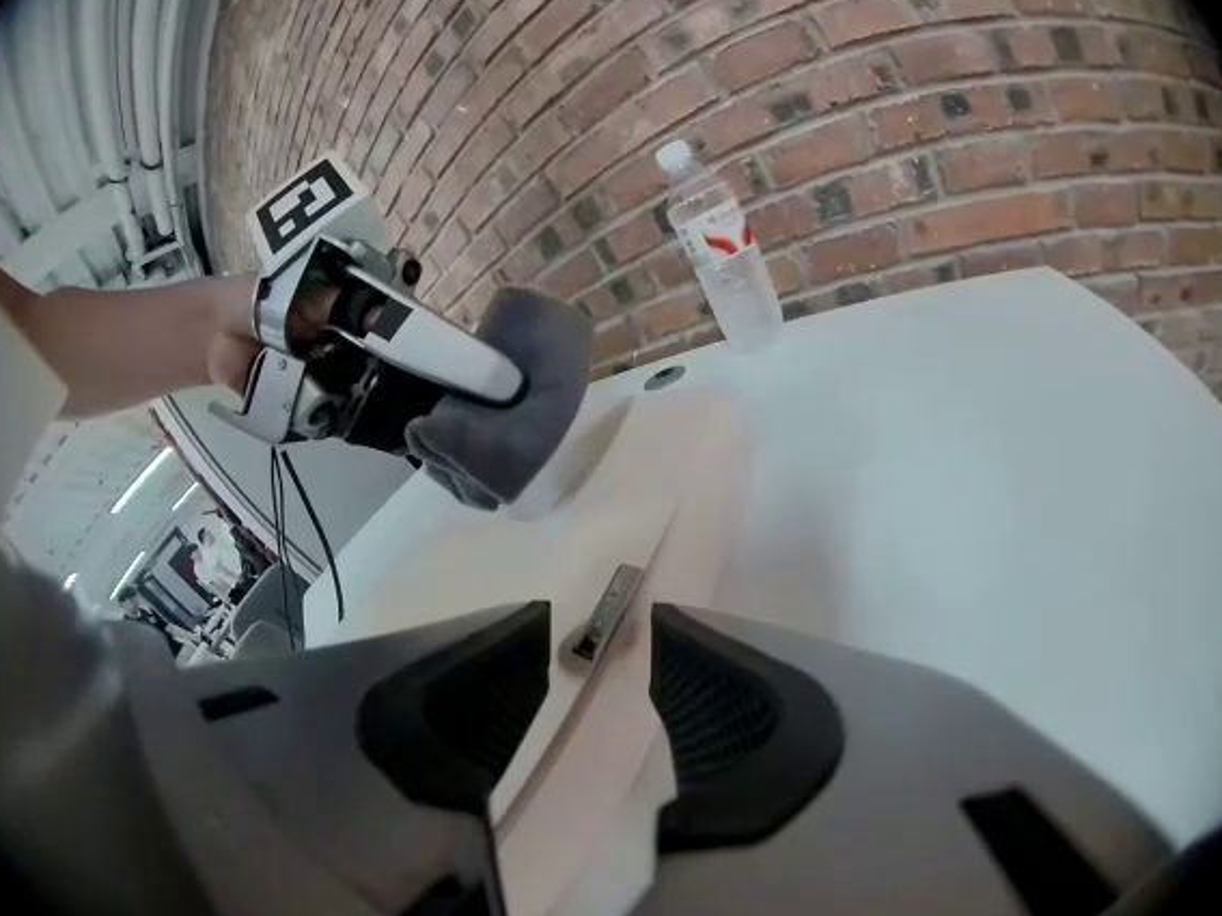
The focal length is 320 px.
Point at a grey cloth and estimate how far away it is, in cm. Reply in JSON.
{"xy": [485, 453], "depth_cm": 15.4}
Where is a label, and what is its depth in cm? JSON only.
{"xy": [718, 233], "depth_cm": 26.3}
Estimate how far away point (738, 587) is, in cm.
15.7
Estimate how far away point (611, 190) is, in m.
0.354
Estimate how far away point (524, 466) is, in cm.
16.1
